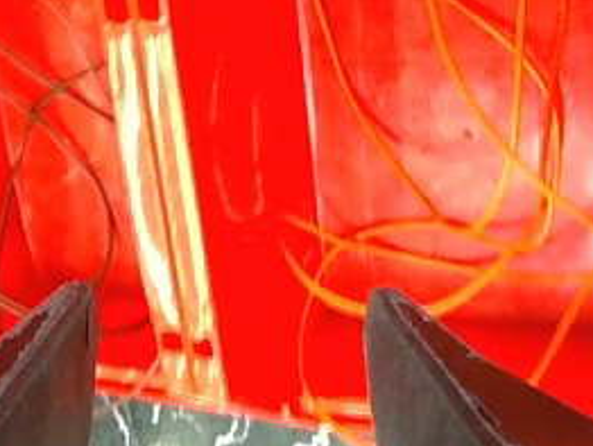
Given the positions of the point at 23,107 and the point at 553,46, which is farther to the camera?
the point at 23,107

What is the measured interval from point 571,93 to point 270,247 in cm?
9.5

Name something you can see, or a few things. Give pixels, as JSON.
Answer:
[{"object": "orange cable", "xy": [469, 168]}]

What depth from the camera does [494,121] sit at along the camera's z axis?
0.853 feet

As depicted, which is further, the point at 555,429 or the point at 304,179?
the point at 304,179

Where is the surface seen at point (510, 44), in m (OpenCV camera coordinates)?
(0.059, -0.049, 0.247)

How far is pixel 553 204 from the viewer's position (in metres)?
0.262

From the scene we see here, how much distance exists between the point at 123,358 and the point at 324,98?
0.110m

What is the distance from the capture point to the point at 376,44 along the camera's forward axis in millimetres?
262

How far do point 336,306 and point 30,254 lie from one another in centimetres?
12.7

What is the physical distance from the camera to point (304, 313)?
28.2 centimetres

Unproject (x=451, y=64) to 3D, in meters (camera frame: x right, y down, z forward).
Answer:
(0.044, -0.046, 0.256)

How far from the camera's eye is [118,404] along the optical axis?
1.196 ft

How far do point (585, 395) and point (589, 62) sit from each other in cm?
9.1

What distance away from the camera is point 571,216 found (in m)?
0.262

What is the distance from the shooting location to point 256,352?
0.252m

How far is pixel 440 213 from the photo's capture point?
10.92 inches

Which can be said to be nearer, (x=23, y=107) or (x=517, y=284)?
(x=517, y=284)
